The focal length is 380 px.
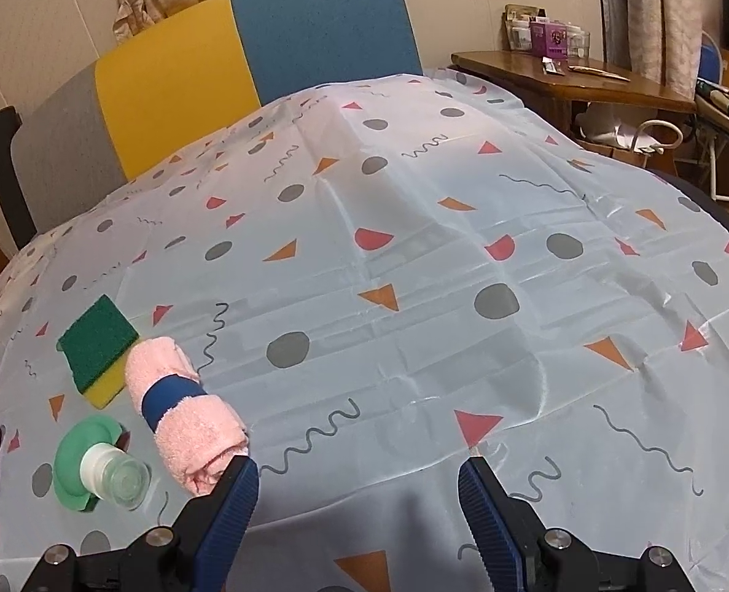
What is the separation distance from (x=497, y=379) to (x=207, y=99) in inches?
33.81

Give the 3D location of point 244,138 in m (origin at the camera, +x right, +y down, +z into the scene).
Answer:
(-0.208, -0.289, 0.613)

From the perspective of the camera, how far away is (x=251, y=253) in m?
0.34

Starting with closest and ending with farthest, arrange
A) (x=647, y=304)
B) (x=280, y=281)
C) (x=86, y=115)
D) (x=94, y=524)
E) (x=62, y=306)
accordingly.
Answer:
(x=94, y=524) → (x=647, y=304) → (x=280, y=281) → (x=62, y=306) → (x=86, y=115)

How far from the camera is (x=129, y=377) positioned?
0.22 meters

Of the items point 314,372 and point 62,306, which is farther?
point 62,306

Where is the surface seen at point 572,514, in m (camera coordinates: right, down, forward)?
(0.102, 0.100, 0.139)

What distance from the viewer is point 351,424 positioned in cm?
20.1

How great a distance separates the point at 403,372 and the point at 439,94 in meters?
0.47

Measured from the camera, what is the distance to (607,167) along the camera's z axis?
0.37 m

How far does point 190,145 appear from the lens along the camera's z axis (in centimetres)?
77.1

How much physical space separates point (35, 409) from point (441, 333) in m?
0.38

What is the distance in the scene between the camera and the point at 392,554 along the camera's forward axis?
0.14 m

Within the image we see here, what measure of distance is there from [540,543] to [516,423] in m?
0.13

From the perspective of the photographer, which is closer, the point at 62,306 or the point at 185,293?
the point at 185,293

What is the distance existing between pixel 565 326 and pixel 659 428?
0.09 metres

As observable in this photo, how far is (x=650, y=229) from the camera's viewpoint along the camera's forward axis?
10.89 inches

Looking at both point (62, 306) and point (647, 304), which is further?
point (62, 306)

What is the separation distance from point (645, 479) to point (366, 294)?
0.715 feet

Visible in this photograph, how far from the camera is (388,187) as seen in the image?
13.38 inches

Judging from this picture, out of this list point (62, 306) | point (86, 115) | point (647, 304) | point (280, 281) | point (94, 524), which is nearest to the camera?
point (94, 524)

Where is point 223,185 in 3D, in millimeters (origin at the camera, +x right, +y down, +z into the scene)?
(-193, -160, 488)

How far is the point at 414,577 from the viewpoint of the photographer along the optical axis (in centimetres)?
13.4
